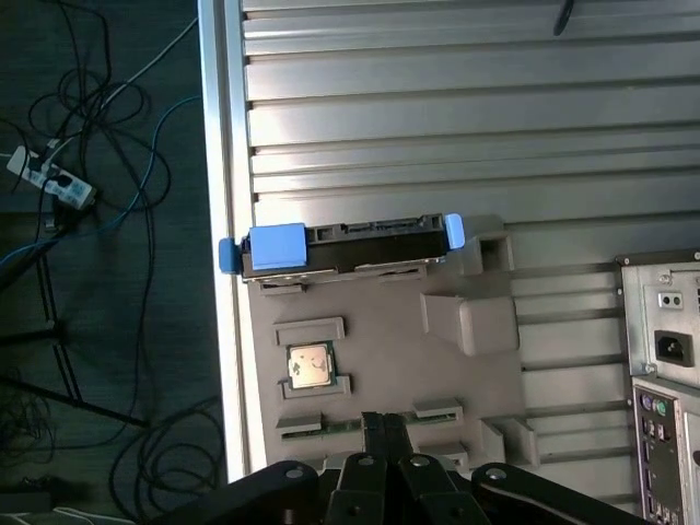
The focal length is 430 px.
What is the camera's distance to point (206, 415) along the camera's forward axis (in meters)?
1.172

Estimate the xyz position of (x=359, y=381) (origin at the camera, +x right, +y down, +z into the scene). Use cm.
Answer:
(0.8, 9.2, 35.5)

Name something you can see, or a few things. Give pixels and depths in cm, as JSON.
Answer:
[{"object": "processor chip", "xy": [308, 366], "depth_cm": 34.5}, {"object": "grey fixture plate", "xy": [383, 317], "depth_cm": 35.6}, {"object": "disk", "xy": [345, 246], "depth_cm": 21.0}]

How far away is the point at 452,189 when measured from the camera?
0.368m

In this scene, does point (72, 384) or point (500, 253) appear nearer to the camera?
point (500, 253)

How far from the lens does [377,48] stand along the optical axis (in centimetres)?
37.0

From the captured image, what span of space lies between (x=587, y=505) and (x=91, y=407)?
1196 millimetres

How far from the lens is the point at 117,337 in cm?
116.6

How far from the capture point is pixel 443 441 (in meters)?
0.354

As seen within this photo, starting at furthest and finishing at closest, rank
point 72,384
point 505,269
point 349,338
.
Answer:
point 72,384 → point 349,338 → point 505,269

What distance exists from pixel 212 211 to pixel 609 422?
1.252ft

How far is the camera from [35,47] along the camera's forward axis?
45.88 inches

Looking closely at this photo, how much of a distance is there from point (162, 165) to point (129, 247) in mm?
241

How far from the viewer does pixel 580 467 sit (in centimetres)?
36.4

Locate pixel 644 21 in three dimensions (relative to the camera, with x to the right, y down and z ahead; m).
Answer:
(0.260, -0.218, 0.377)

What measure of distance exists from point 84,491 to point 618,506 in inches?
51.14

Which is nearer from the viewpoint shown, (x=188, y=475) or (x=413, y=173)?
(x=413, y=173)

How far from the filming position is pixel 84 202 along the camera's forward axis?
115.3cm
